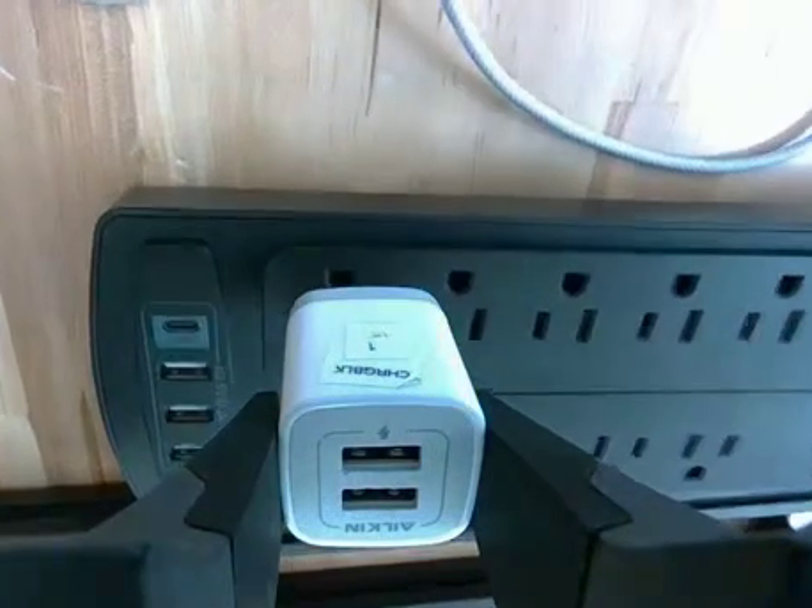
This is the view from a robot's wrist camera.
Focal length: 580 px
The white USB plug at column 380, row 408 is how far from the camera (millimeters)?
approx. 83 millimeters
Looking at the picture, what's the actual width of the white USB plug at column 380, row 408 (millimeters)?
approx. 30 millimeters
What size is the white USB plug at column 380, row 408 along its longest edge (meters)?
approx. 0.045 meters
